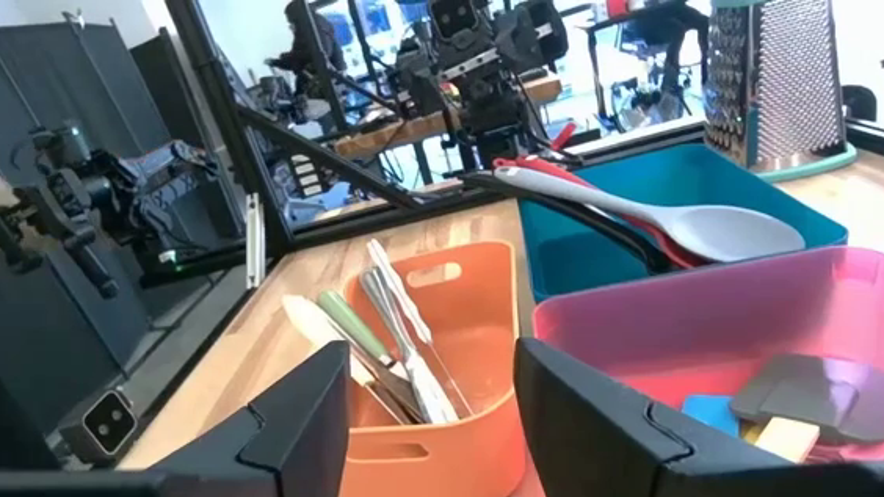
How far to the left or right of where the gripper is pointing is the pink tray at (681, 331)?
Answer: Right by 17.1 centimeters.
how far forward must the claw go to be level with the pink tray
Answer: 19.4 centimeters.
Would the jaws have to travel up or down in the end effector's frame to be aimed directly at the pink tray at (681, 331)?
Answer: Down.
